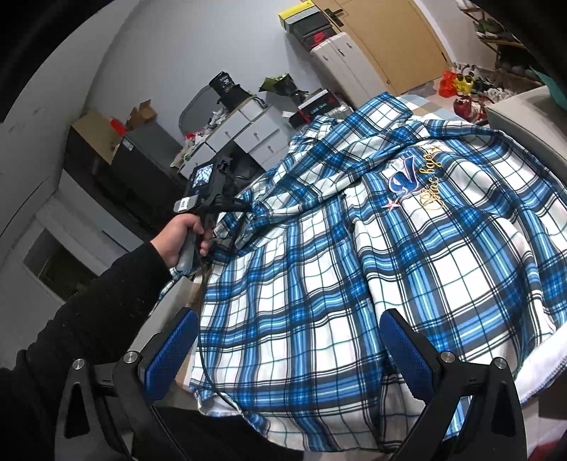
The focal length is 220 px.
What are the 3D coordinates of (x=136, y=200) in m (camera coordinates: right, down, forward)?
(-1.721, -0.537, 1.950)

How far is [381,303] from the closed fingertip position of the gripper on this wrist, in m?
0.083

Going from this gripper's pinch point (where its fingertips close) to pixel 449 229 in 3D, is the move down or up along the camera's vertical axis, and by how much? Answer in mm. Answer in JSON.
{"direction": "up", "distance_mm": 55}

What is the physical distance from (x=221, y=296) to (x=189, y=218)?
0.151 meters

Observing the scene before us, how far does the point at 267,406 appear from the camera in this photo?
0.188 meters

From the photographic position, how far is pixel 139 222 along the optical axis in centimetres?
220.6

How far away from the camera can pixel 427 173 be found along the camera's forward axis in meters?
0.231

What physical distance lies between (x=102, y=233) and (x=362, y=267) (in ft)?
11.616

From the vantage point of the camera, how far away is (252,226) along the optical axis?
42.8 cm

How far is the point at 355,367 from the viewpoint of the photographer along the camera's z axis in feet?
0.536

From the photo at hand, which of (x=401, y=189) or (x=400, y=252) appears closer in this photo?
(x=400, y=252)

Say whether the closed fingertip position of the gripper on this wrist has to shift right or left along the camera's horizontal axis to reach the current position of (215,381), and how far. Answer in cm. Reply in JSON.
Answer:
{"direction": "left", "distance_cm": 10.8}

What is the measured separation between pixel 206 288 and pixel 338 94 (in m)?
1.533

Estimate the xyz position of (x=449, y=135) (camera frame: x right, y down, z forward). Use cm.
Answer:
(24.1, -17.1, 23.4)

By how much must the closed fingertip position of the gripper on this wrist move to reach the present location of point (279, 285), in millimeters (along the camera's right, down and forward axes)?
(-17, 16, 177)

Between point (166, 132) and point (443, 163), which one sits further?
point (166, 132)

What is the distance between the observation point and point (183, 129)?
1726mm

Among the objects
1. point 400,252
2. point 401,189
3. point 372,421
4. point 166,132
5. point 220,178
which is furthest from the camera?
point 166,132

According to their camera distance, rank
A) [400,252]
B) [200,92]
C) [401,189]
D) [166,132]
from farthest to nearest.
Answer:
1. [166,132]
2. [200,92]
3. [401,189]
4. [400,252]

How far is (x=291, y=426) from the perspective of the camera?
0.534ft

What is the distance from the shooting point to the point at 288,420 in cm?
16.7

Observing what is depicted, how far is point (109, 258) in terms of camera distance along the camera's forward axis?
7.844 feet

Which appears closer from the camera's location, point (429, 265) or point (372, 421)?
point (372, 421)

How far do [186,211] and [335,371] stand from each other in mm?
329

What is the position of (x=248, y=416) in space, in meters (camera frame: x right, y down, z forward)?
(-0.047, 0.190, 0.189)

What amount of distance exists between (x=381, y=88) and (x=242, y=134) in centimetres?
105.4

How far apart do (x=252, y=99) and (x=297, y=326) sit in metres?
1.636
